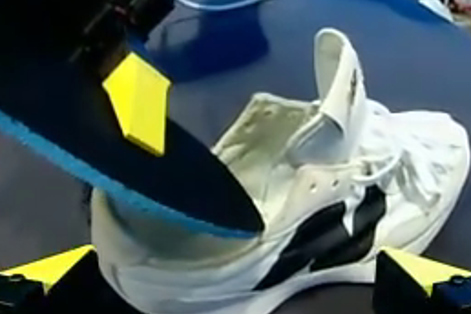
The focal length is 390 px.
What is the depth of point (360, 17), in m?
0.56
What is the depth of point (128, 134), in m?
0.14
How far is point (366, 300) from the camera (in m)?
0.23
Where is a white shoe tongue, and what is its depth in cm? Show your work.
Pixel: (325, 139)
Opposite edges: (318, 163), (350, 42)
Apparent size = sqrt((350 - 318)^2 + (163 - 42)^2) = 125 px
Physical size: about 6.1 cm
Depth = focal length * physical size / apparent size = 390 * 6.1 / 125 = 19.0 cm
